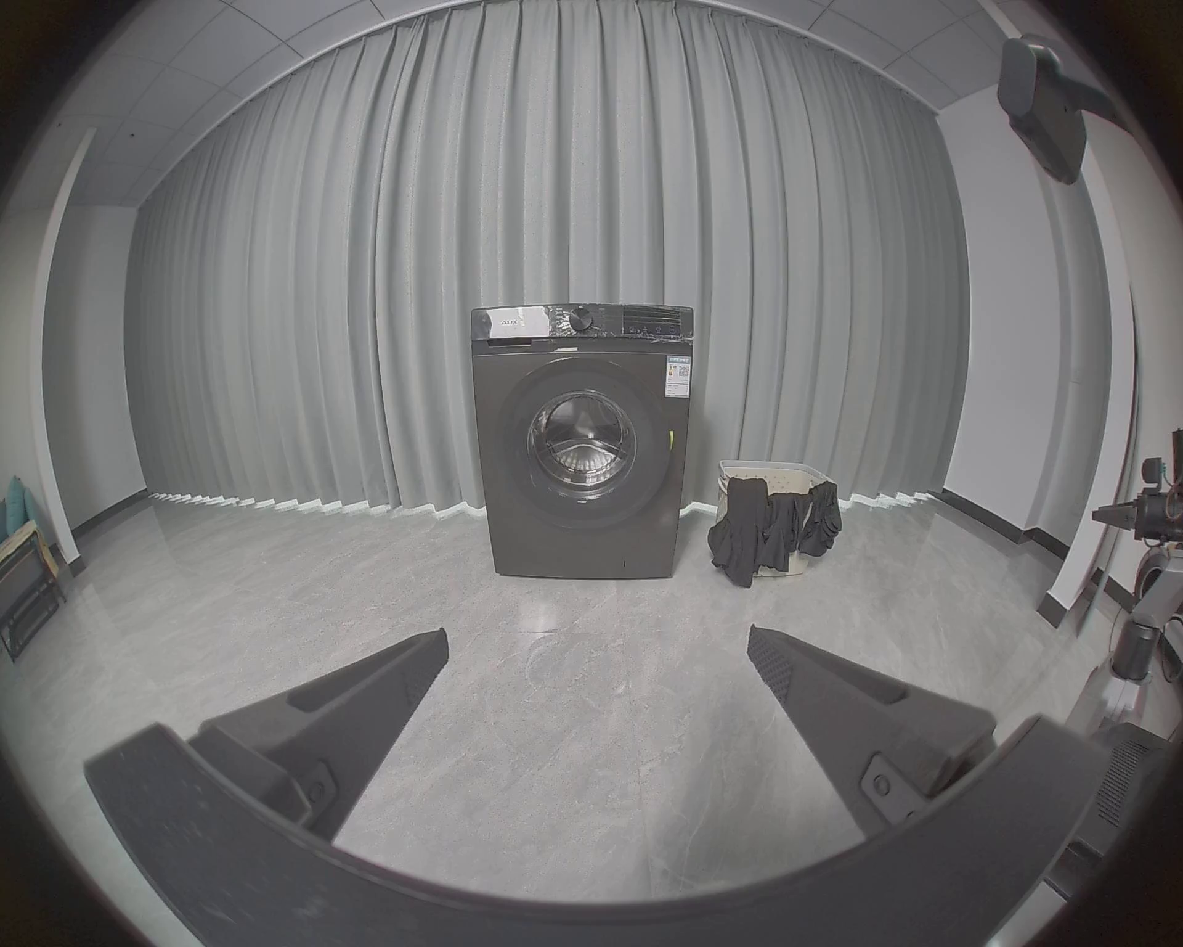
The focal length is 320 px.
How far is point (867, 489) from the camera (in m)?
1.553
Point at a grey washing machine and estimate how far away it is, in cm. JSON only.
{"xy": [581, 393], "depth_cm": 83.8}
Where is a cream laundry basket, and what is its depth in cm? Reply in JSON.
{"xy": [786, 478], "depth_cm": 113.7}
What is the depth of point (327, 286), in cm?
113.5
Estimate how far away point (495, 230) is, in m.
1.108
